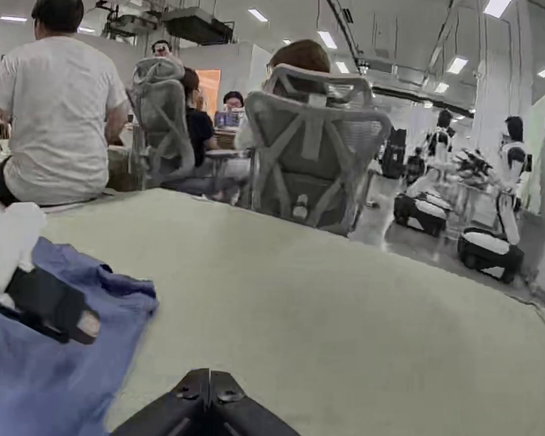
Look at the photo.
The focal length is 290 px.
Q1. What distance separates pixel <404, 53> from the camera?
A1. 258.4 inches.

Q2. How much distance separates the camera from pixel <409, 44>?
A2. 250.0 inches.

Q3. does pixel <407, 340> sit closer to the lens than pixel <104, 198> does
A3. Yep.

Q4. What's the z-distance of pixel <209, 207> from the camera?
A4. 41.5 inches.

